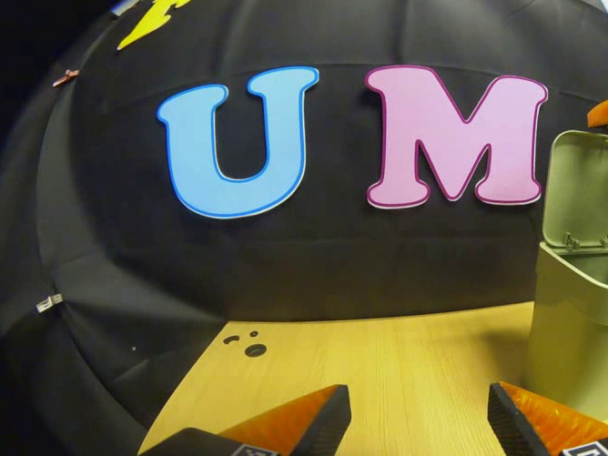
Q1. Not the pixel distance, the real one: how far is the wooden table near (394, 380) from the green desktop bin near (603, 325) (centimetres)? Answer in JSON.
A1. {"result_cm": 33.4}

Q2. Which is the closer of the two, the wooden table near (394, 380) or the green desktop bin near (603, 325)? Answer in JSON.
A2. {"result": "green desktop bin"}

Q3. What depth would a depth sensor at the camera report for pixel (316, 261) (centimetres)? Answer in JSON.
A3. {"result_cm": 48.7}

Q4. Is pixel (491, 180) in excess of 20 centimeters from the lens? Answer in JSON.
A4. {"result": true}

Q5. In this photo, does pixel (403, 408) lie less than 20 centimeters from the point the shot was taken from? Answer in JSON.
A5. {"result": false}

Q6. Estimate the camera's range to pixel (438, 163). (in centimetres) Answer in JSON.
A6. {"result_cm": 35.7}

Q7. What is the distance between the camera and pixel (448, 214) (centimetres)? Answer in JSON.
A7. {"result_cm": 40.3}

